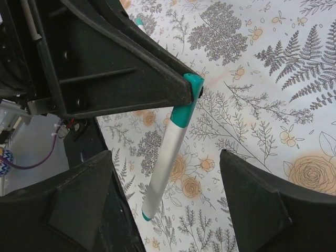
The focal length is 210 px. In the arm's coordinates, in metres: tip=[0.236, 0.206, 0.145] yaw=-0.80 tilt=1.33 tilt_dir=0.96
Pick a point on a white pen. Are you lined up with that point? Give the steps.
White pen: pixel (163, 165)
Where the gripper would land if lowered vertically: (166, 154)
Offset right in the picture ≈ 0.004 m
Offset up in the picture ≈ -0.009 m
Picture right, in the arm's axes = (cos(yaw), sin(yaw)) = (cos(-0.80), sin(-0.80)) = (0.697, -0.717)
Picture up, in the arm's axes = (-sin(yaw), cos(yaw)) = (0.717, 0.697)
Move = offset right * picture right + offset up * picture up = 0.004 * (0.697, -0.717) + (-0.009) * (0.717, 0.697) = (-0.004, -0.009) m
Target = tip + move = (0.236, 0.206) + (-0.004, -0.009) = (0.232, 0.197) m
Distance to move = sqrt((-0.004)^2 + (-0.009)^2) = 0.010 m
Lined up (within 0.02 m)? 0.010 < 0.02, so yes
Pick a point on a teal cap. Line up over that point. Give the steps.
Teal cap: pixel (184, 107)
Where the gripper would land if lowered vertically: (166, 154)
Offset right in the picture ≈ 0.032 m
Offset up in the picture ≈ 0.017 m
Picture right, in the arm's axes = (cos(yaw), sin(yaw)) = (cos(-0.80), sin(-0.80)) = (0.697, -0.717)
Picture up, in the arm's axes = (-sin(yaw), cos(yaw)) = (0.717, 0.697)
Move = offset right * picture right + offset up * picture up = 0.032 * (0.697, -0.717) + 0.017 * (0.717, 0.697) = (0.034, -0.011) m
Target = tip + move = (0.236, 0.206) + (0.034, -0.011) = (0.270, 0.195) m
Distance to move = sqrt(0.034^2 + (-0.011)^2) = 0.036 m
Lined up before the move (within 0.02 m)? 0.036 >= 0.02, so no
